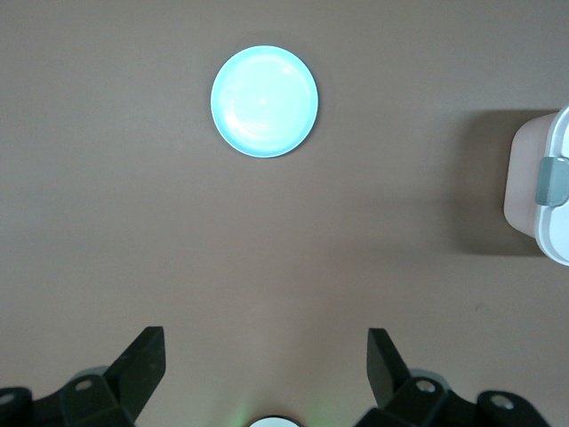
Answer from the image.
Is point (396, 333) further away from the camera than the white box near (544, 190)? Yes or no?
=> Yes
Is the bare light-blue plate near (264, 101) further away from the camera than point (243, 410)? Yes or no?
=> No
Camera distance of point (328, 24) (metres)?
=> 0.579m
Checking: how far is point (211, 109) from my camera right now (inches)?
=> 23.5in
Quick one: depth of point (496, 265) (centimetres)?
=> 63.7cm
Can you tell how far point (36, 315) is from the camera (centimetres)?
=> 71.0cm
